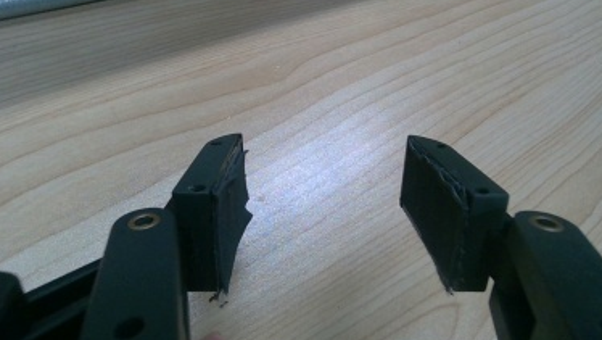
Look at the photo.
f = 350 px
What is the distance between the camera and the spot at 398,152 (inches)?
roughly 6.3 in
What is the distance between the camera and the spot at 482,110 (inches)?
roughly 7.4 in
What is the distance between the camera and the spot at 594,295 (inches)?
roughly 2.1 in
What is the distance between the camera and the spot at 90,231 (inches)?
roughly 4.6 in
What is the distance between the camera and the spot at 65,224 (inches)?
roughly 4.5 in
What is the distance between the camera and the spot at 467,242 (inches)?
roughly 3.0 in
How far does the camera sit from the spot at 177,0 (inches)?
roughly 6.8 in
